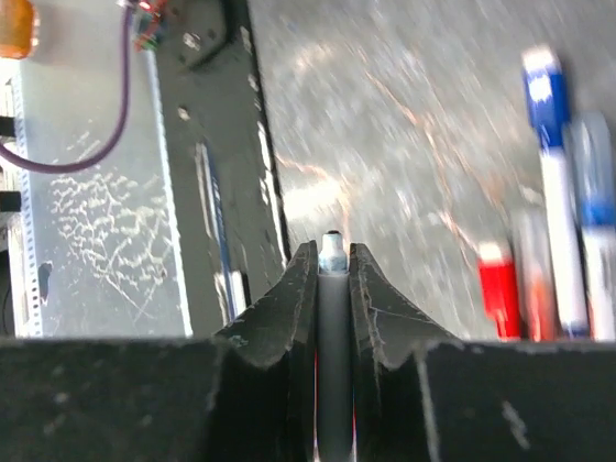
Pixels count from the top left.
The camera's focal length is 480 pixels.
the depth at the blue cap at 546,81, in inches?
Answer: ~7.2 in
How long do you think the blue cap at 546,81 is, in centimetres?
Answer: ~4.0 cm
